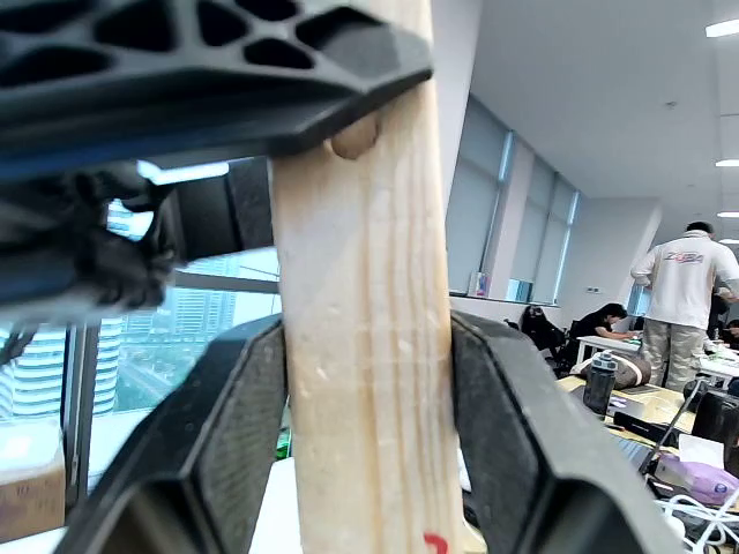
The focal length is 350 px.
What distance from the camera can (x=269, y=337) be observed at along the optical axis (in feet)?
0.264

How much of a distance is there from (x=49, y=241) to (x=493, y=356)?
127 millimetres

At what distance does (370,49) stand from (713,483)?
1.071 metres

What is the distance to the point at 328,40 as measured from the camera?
70mm

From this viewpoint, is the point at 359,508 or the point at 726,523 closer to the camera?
the point at 359,508

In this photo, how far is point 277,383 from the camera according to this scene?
0.280 ft

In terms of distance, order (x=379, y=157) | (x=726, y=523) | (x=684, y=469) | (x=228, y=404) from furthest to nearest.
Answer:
(x=684, y=469), (x=726, y=523), (x=379, y=157), (x=228, y=404)

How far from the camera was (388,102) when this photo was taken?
0.261 ft

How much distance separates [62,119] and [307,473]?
3.49 inches

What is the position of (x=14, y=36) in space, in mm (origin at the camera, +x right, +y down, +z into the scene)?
(-60, -44, 57)

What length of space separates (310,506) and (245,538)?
0.078 ft

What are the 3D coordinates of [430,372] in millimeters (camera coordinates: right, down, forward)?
(15, 18, 85)

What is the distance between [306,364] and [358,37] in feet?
0.239

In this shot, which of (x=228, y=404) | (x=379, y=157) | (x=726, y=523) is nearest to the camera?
(x=228, y=404)

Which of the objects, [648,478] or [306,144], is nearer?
[306,144]

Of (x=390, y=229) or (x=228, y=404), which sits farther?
(x=390, y=229)

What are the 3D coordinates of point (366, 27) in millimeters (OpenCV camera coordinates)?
(-1, -56, 73)

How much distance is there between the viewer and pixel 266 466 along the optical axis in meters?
0.079

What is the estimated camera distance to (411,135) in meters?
0.081

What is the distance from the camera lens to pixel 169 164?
69mm

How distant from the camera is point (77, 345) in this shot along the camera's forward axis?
1.164 metres

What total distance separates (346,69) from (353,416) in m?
0.076

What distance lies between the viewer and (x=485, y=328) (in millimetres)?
81
